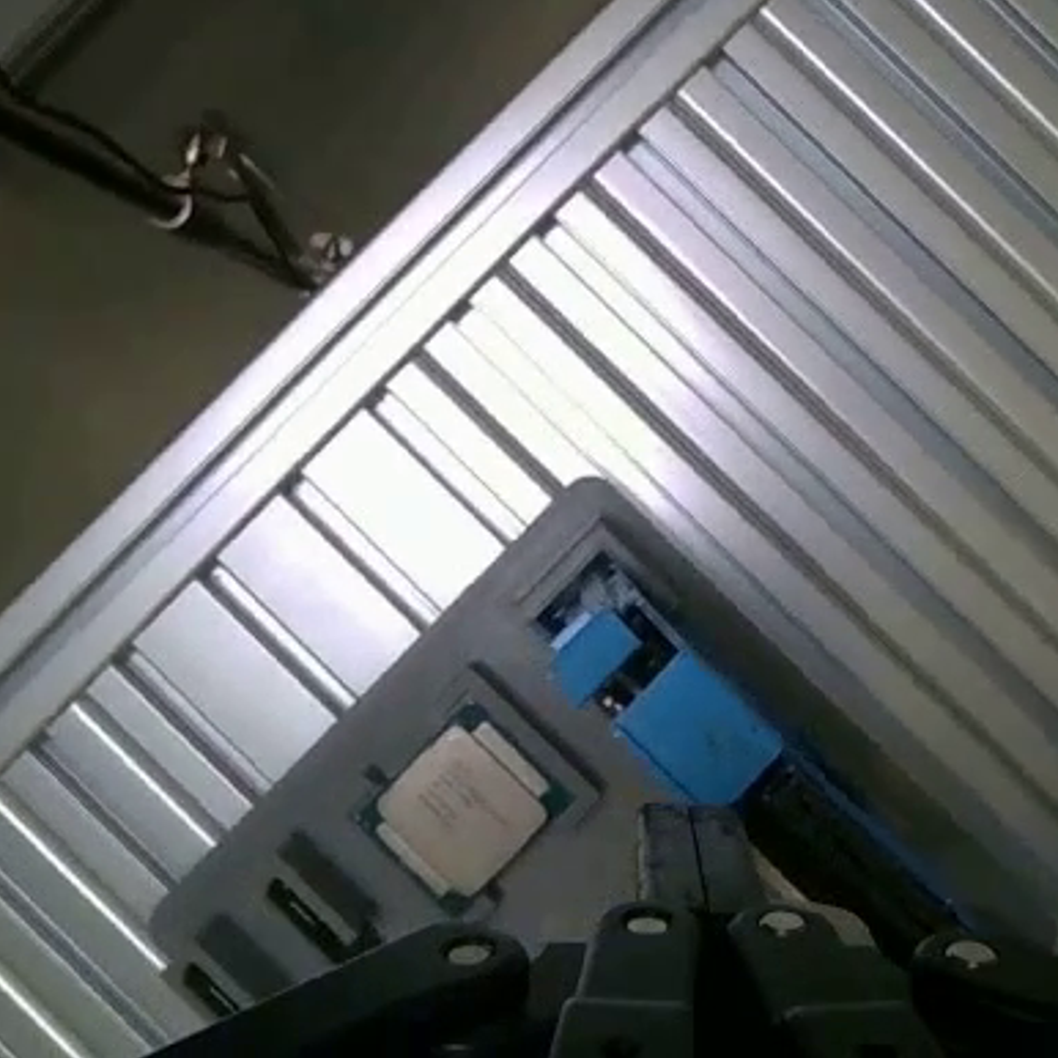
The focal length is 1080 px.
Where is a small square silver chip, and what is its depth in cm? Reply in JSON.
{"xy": [456, 804], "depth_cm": 32.8}
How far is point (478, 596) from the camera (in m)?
0.34
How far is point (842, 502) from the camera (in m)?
0.35
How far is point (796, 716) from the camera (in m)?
0.34
